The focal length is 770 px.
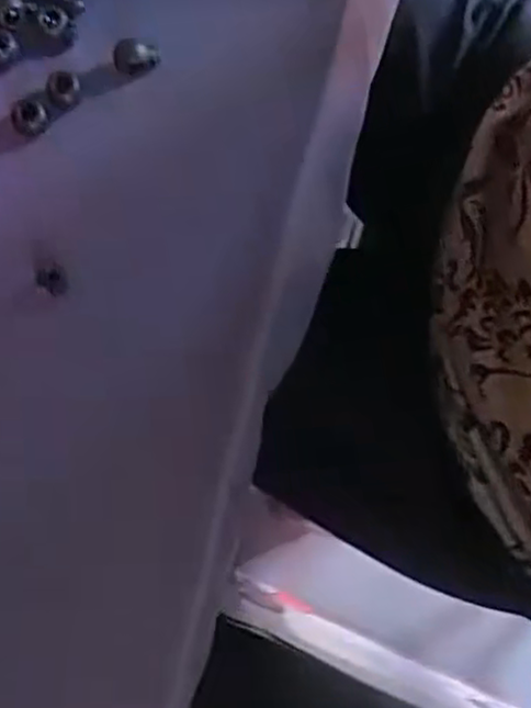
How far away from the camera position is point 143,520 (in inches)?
17.02

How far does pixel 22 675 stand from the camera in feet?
1.34

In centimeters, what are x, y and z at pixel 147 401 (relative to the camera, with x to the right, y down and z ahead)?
(-6.5, 2.5, 42.7)

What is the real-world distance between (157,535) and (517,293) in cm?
24.1

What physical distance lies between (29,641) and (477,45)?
40.2cm

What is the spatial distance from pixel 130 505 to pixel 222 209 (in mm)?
176

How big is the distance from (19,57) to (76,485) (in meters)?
0.23

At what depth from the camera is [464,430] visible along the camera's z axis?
35.0cm

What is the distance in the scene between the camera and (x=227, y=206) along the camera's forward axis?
0.36 m

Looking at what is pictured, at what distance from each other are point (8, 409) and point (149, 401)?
76 millimetres

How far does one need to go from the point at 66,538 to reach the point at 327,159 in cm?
24.6

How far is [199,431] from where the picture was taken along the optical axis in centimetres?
43.1

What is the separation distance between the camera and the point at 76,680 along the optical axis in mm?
412

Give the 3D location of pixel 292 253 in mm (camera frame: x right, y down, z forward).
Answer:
(12, -46, 347)

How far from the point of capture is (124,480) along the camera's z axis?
1.410 ft

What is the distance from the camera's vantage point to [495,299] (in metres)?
0.29

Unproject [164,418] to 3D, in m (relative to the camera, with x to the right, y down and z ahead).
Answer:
(-0.056, 0.035, 0.429)

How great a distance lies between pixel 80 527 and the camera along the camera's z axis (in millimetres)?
427
